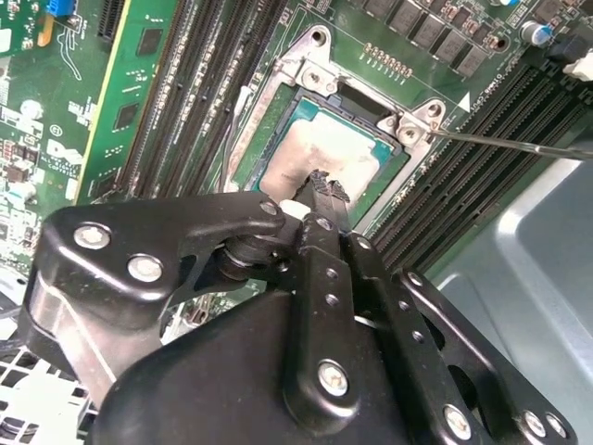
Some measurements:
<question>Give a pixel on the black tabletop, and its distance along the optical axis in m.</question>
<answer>I don't see the black tabletop anywhere in the frame.</answer>
